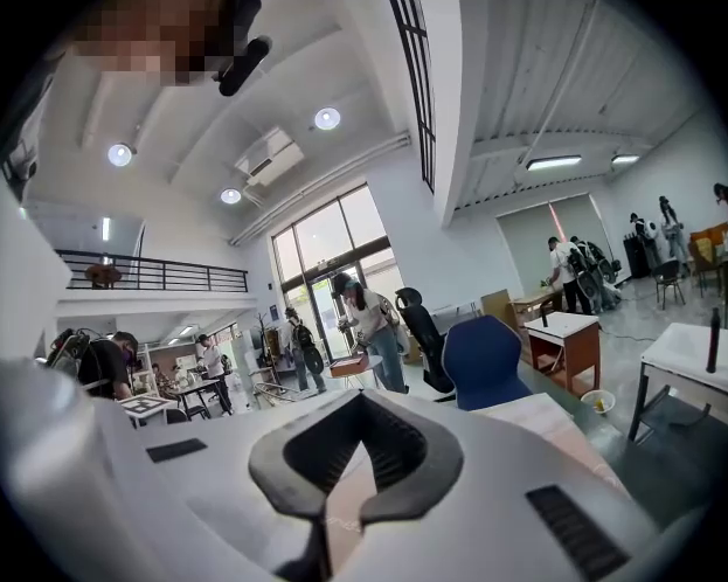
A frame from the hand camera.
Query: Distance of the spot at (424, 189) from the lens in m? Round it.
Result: 3.5 m
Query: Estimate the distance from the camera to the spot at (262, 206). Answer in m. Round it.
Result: 4.5 m
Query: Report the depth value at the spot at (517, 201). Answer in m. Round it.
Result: 2.8 m
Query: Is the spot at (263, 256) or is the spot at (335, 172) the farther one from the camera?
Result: the spot at (263, 256)
